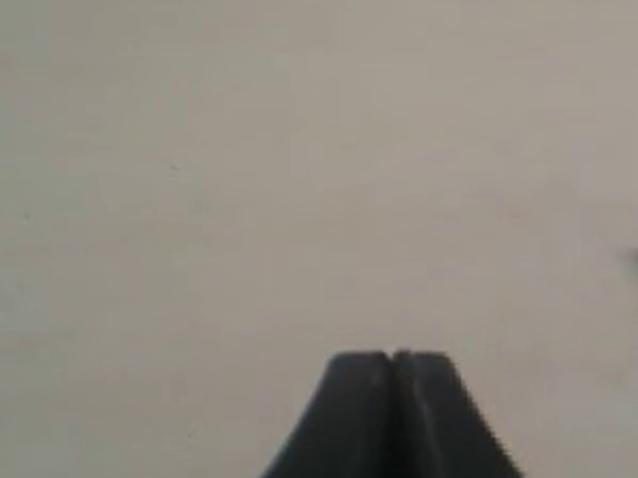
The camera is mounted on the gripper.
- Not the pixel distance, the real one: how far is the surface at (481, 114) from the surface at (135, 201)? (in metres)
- Around 0.195 m
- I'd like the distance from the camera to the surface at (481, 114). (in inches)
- Around 21.7 in
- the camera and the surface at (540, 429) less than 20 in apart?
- Yes
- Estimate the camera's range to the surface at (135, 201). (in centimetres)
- Around 46.1 cm
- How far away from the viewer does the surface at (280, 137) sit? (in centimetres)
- Around 51.3 cm
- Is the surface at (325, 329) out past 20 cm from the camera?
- Yes
